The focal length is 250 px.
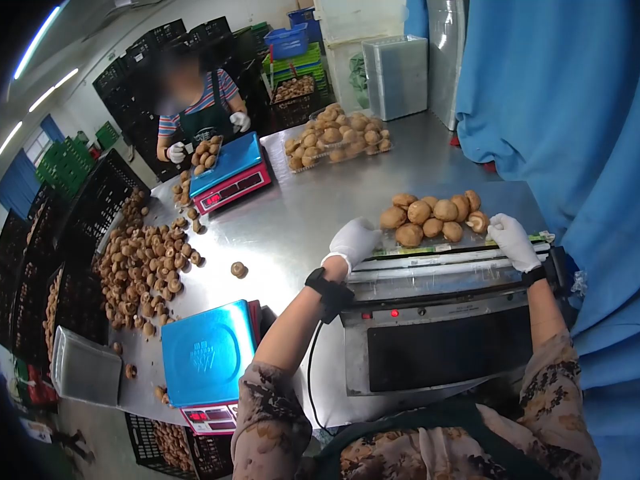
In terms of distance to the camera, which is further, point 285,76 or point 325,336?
point 285,76

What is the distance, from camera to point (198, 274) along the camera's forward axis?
737 mm

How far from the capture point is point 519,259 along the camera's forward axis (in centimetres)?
30.4

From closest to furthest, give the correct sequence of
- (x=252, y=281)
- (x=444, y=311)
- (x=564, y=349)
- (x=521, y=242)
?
1. (x=564, y=349)
2. (x=521, y=242)
3. (x=444, y=311)
4. (x=252, y=281)

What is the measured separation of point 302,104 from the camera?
1689mm

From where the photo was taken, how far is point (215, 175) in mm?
790

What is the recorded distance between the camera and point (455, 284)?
1.255ft

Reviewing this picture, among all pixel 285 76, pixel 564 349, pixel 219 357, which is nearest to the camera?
pixel 564 349

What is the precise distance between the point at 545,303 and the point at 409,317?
0.257 m

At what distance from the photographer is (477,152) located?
686 millimetres

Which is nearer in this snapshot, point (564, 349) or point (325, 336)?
point (564, 349)

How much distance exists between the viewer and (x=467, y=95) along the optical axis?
0.596 meters

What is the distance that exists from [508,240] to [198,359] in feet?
2.232

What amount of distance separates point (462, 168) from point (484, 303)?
0.628m

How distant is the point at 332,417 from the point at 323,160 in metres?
0.777

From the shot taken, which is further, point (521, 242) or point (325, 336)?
point (325, 336)

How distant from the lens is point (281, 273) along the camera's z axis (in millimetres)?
675

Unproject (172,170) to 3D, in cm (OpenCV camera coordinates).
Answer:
(-136.8, -62.5, 189.5)

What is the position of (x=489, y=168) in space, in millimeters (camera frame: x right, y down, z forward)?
(560, -245, 654)

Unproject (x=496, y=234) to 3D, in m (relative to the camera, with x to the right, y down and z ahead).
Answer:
(0.316, -0.010, 0.360)

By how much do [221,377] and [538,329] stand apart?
612 millimetres

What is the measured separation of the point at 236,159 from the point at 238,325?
1.885 ft

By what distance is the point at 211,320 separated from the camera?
513 mm
